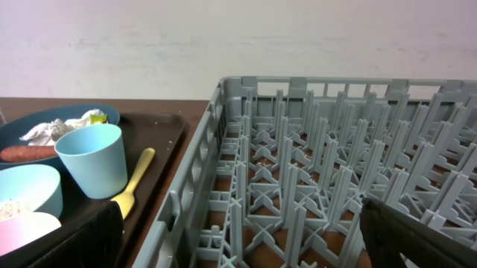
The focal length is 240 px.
Q: In photo terms, if a rope tied to the spoon seen at (124,198) is pulled rightwards, does the spoon seen at (124,198) move away from the centre or toward the centre?
A: toward the centre
Q: If I draw an arrow from the gripper to the sausage seen at (16,153), does it point left or right?
A: left
Q: A crop window starts centred on the image; to move it farther from the sausage seen at (16,153), should it slide right or left?
A: right
Q: Taking leftward in the camera view as positive, is the sideways position of the spoon seen at (124,198) minus that of the gripper negative or positive?
A: positive
